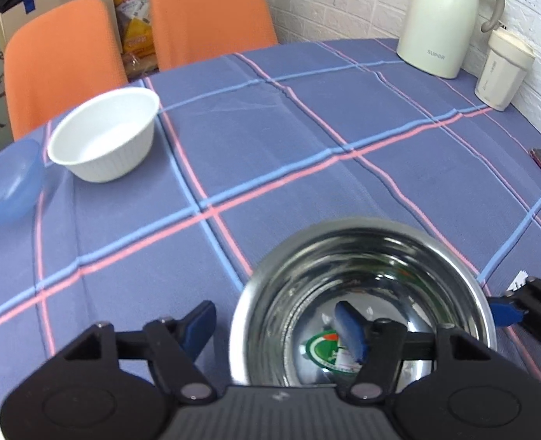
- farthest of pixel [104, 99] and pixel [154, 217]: pixel [104, 99]
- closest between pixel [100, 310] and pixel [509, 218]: pixel [100, 310]
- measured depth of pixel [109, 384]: 55 millimeters
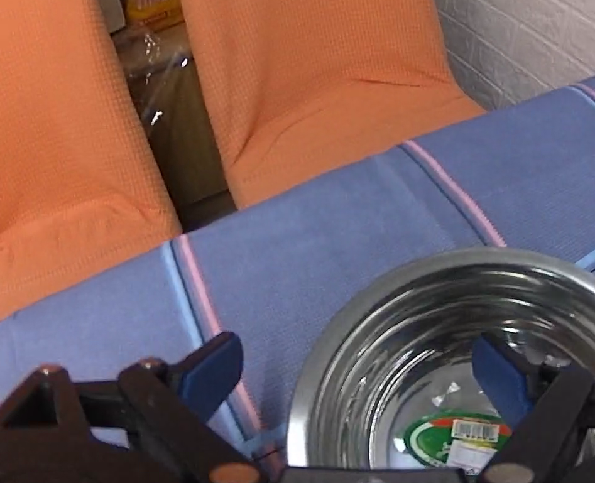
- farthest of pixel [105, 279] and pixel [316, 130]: pixel [316, 130]
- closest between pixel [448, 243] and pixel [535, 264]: pixel [535, 264]
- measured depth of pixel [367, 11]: 617 millimeters
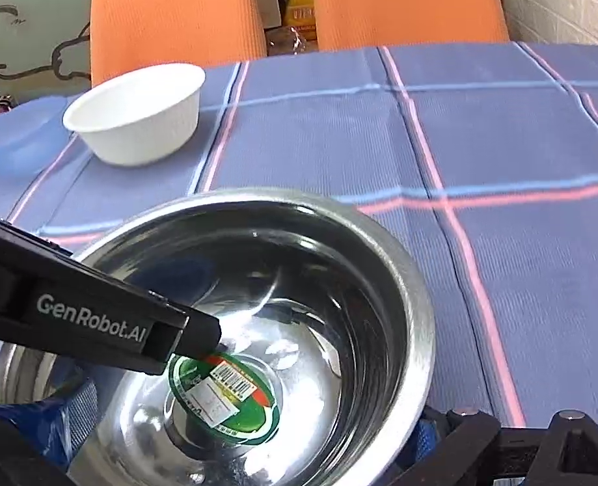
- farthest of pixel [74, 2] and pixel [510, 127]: pixel [74, 2]
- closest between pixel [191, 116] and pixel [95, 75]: pixel [191, 116]
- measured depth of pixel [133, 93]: 384 millimeters
